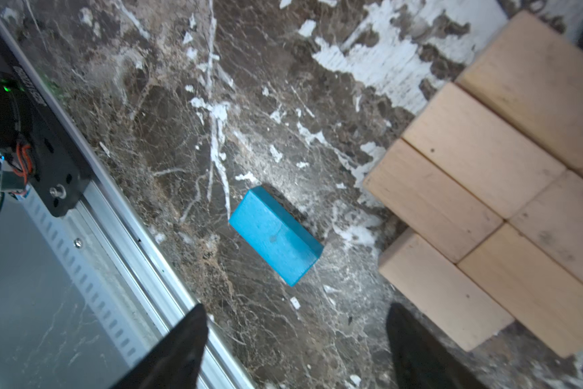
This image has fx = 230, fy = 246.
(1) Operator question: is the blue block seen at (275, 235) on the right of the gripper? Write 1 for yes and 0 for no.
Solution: 0
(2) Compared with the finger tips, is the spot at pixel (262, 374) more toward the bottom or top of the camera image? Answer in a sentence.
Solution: The spot at pixel (262, 374) is closer to the bottom edge than the finger tips.
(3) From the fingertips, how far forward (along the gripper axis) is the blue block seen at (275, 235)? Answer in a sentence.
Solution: The approach-axis offset between the TCP and the blue block seen at (275, 235) is 2.1 inches.
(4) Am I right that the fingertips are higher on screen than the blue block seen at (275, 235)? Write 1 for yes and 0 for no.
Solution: 0.
